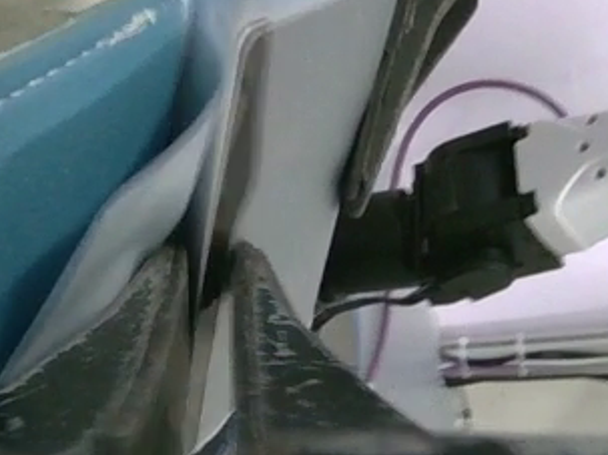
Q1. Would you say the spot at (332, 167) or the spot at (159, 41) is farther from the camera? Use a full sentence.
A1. Out of the spot at (332, 167) and the spot at (159, 41), the one further from the camera is the spot at (332, 167).

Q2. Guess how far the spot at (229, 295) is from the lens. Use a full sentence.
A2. In camera coordinates, the spot at (229, 295) has a depth of 114 mm.

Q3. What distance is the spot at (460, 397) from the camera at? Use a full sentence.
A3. The spot at (460, 397) lies at roughly 939 mm from the camera.

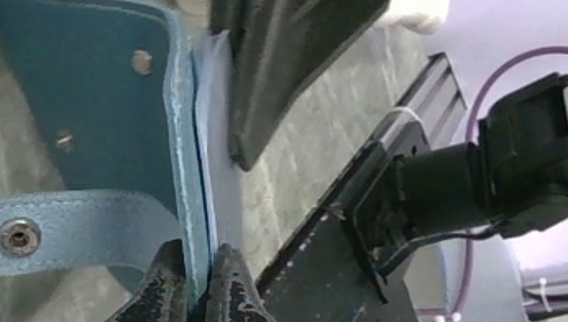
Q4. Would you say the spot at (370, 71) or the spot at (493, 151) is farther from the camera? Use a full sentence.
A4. Out of the spot at (370, 71) and the spot at (493, 151), the one further from the camera is the spot at (370, 71).

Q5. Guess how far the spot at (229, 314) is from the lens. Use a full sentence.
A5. In camera coordinates, the spot at (229, 314) has a depth of 101 mm.

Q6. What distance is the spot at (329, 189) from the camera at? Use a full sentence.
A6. The spot at (329, 189) lies at roughly 479 mm from the camera.

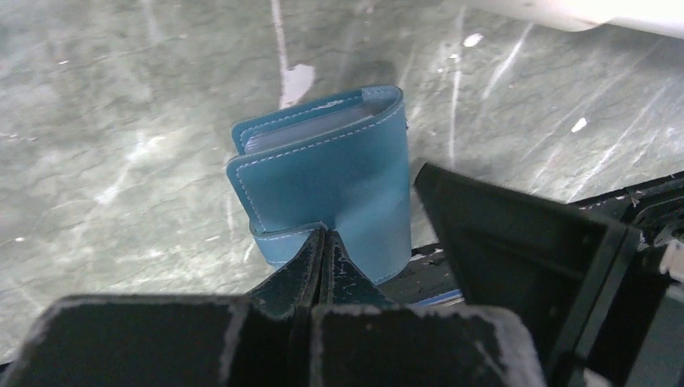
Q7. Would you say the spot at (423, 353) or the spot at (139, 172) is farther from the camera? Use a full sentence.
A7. Out of the spot at (423, 353) and the spot at (139, 172), the one further from the camera is the spot at (139, 172).

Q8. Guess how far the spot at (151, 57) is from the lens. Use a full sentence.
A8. In camera coordinates, the spot at (151, 57) has a depth of 121 mm.

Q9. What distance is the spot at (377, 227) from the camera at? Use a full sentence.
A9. The spot at (377, 227) lies at roughly 164 mm from the camera.

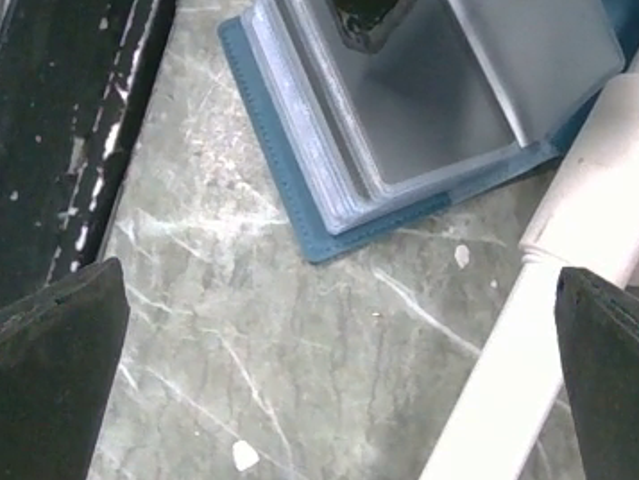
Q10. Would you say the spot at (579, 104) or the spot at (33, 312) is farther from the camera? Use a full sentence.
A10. Out of the spot at (579, 104) and the spot at (33, 312), the one further from the camera is the spot at (579, 104).

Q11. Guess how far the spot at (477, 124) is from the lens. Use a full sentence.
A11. In camera coordinates, the spot at (477, 124) has a depth of 275 mm.

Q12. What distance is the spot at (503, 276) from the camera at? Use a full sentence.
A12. The spot at (503, 276) lies at roughly 282 mm from the camera.

